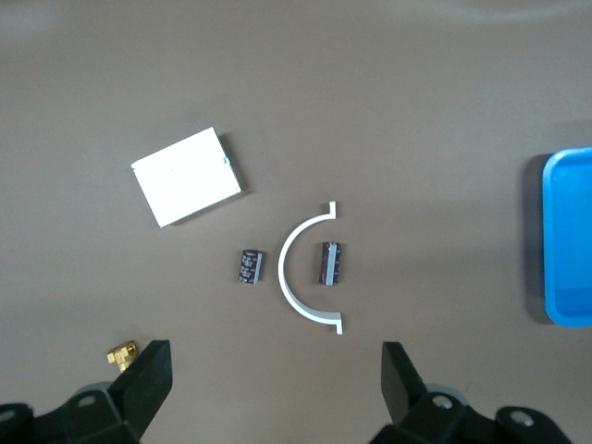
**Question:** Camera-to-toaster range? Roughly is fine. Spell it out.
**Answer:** Toaster not found.

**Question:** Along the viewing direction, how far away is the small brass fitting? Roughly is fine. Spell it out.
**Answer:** Fifty-five centimetres.

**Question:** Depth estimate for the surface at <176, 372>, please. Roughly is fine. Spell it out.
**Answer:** Fifty-seven centimetres.

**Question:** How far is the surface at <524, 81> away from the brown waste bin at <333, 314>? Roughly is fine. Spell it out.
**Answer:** Not in this picture.

